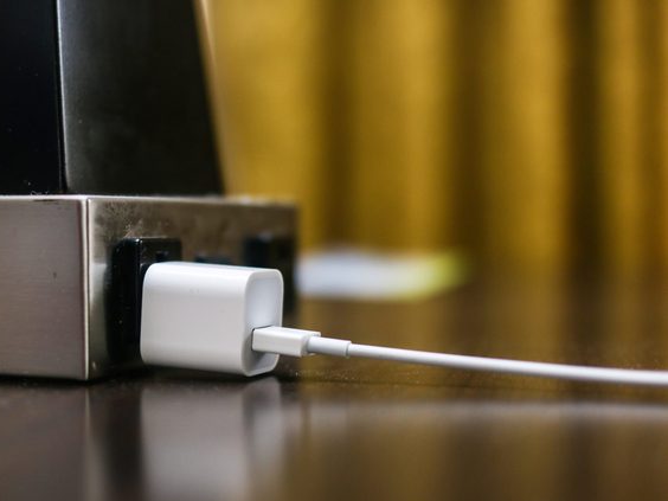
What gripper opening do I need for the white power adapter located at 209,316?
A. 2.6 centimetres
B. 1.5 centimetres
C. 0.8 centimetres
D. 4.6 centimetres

A. 2.6 centimetres

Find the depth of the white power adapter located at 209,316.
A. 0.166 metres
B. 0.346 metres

B. 0.346 metres

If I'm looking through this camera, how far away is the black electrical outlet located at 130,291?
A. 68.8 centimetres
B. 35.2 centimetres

B. 35.2 centimetres

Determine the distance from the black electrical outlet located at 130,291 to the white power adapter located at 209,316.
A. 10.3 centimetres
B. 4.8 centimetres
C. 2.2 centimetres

C. 2.2 centimetres

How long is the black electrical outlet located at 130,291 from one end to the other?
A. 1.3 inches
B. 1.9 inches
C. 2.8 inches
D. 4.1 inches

A. 1.3 inches

